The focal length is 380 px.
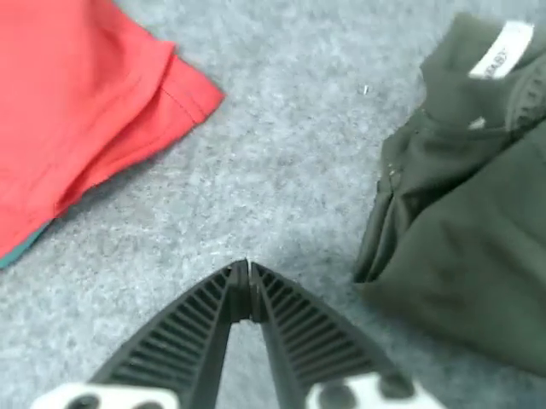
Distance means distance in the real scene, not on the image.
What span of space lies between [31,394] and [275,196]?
0.415ft

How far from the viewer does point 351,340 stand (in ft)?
0.29

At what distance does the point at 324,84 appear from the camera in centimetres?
17.7

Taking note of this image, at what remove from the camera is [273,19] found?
19.0cm

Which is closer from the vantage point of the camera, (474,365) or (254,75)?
(474,365)

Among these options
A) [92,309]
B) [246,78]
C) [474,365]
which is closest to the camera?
[474,365]

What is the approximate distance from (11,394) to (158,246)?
0.271 ft

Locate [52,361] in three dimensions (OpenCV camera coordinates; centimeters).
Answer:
(-8.9, 6.3, 15.6)

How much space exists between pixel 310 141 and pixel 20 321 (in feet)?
0.48

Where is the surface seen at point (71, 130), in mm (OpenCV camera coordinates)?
(-77, -29, 149)

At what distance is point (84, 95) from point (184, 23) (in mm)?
69

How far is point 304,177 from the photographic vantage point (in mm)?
165

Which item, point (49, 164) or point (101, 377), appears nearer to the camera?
point (101, 377)

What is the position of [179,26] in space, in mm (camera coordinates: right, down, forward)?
(-47, -90, 195)

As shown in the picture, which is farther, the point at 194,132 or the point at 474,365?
the point at 194,132

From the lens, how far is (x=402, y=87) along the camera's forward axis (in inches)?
6.76

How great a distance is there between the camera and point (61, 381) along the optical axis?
6.03 inches

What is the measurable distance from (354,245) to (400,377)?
0.08 m

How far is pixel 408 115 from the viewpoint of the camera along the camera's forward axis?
0.551 ft

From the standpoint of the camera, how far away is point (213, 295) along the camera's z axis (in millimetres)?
114

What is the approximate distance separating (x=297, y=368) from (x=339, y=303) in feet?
0.23

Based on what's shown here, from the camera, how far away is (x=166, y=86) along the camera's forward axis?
0.582 ft

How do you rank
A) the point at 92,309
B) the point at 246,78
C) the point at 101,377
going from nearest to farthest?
the point at 101,377 → the point at 92,309 → the point at 246,78
